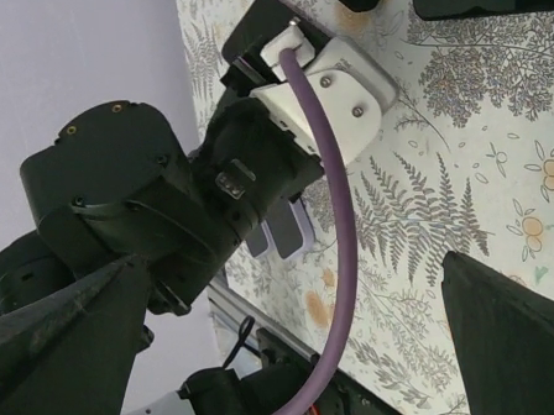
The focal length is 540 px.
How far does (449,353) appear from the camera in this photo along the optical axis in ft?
1.24

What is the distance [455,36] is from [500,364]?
24.2 centimetres

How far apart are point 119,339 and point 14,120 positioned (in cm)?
68.9

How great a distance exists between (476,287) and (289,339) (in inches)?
21.12

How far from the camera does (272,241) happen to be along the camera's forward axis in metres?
0.58

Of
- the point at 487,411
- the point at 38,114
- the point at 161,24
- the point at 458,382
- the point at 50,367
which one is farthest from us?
the point at 161,24

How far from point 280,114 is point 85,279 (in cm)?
17.8

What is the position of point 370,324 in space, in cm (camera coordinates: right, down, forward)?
(8.2, 10.1, 46.5)

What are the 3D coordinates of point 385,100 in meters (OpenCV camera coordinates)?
(0.050, -0.049, 0.244)

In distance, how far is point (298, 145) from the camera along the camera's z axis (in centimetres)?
30.6

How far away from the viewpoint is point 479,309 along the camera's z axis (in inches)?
4.63

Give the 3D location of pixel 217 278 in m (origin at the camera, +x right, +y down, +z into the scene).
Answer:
(-0.094, 0.112, 0.854)

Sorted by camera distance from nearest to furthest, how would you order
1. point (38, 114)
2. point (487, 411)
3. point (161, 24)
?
point (487, 411), point (38, 114), point (161, 24)

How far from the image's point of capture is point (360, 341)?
488 millimetres

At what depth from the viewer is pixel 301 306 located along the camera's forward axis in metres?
0.58

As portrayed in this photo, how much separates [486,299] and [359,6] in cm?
29.4

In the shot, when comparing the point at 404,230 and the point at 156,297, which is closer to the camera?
the point at 156,297

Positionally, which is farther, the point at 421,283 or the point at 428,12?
the point at 421,283

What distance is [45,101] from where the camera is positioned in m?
0.74

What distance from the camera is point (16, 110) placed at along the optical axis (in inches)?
28.42

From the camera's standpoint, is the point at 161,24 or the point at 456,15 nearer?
the point at 456,15

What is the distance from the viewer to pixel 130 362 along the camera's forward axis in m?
0.14

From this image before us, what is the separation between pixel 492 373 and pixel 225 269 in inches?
29.15
